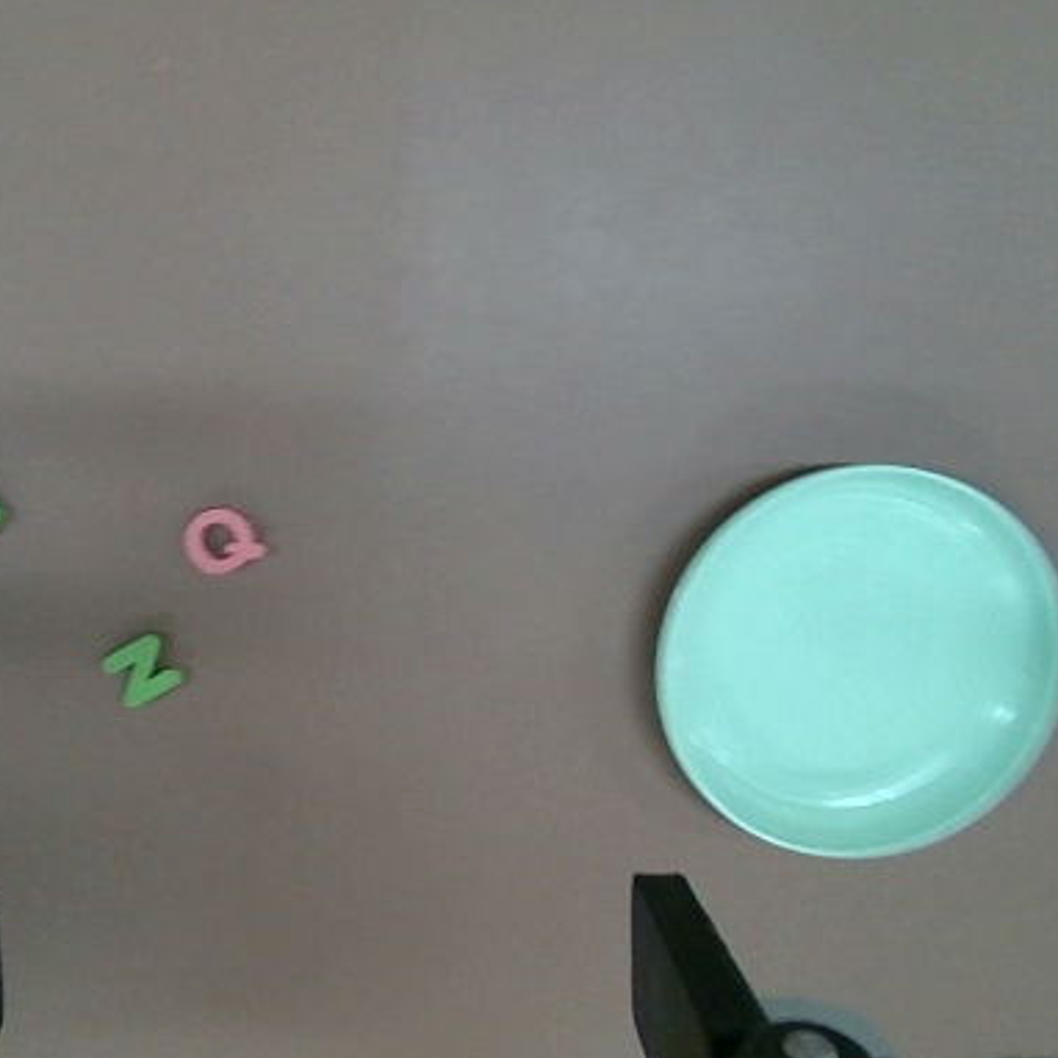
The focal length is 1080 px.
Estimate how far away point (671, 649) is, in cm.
52.2
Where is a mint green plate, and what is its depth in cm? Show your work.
Pixel: (862, 652)
Endpoints: (864, 466), (864, 857)
Apparent span = 857 - 466 = 391 px
Physical span ≈ 19.6 cm
Distance = focal length * physical span / apparent span = 1080 * 19.6 / 391 = 54.1 cm
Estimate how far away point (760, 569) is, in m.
0.530
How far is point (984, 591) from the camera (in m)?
0.530
